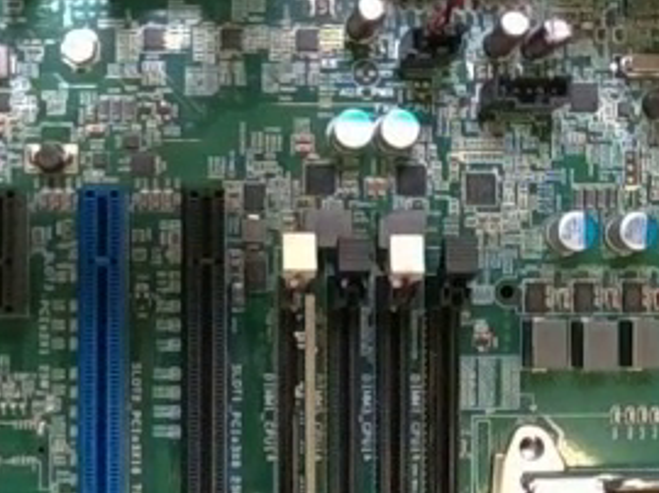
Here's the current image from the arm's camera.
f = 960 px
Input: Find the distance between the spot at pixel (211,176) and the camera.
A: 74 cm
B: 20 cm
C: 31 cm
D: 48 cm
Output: B: 20 cm
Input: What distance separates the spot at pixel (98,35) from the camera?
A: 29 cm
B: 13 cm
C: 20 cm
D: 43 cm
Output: C: 20 cm
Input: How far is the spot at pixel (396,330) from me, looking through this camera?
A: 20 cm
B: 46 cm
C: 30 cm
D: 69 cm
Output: A: 20 cm
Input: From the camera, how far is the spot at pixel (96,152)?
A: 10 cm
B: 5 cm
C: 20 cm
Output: C: 20 cm
